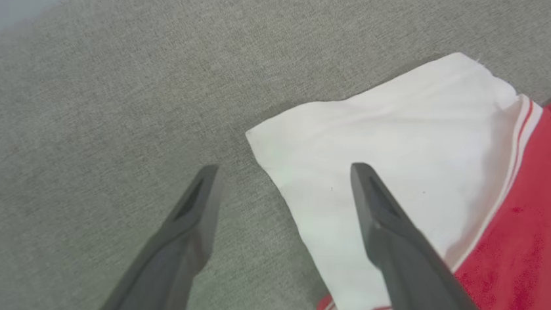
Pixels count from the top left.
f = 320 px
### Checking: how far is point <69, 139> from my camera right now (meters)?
0.19 meters

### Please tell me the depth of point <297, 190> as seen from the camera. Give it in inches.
7 inches

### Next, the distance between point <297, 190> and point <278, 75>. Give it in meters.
0.07 meters

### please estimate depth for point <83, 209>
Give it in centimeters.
18 centimeters

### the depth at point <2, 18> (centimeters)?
20 centimeters

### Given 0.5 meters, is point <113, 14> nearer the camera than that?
yep

